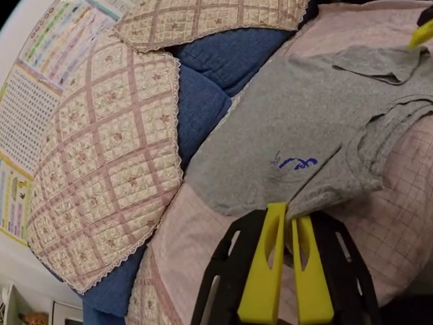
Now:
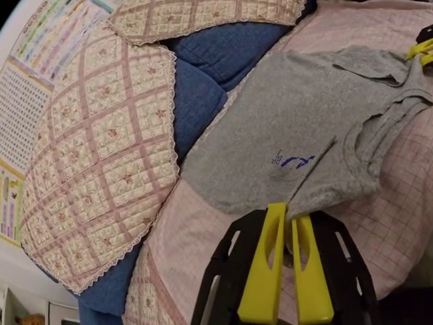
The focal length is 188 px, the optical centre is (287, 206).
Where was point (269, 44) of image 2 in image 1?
[272, 49]
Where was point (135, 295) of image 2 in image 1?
[137, 296]
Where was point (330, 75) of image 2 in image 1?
[330, 76]
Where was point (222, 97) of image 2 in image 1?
[226, 103]
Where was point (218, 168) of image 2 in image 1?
[219, 171]
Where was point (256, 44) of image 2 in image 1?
[259, 49]
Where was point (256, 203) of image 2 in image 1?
[254, 205]
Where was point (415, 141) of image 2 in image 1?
[416, 137]
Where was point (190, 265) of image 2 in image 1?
[189, 268]
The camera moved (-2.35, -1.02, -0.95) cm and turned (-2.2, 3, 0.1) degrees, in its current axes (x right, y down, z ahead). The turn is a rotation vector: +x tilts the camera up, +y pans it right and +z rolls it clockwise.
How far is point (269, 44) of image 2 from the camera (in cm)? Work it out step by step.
Match in image 1: (272, 49)
Lens distortion: too large to triangulate
Depth ≈ 62.9 cm
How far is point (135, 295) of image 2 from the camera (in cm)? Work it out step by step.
Match in image 1: (137, 296)
Lens distortion: too large to triangulate
Depth ≈ 56.2 cm
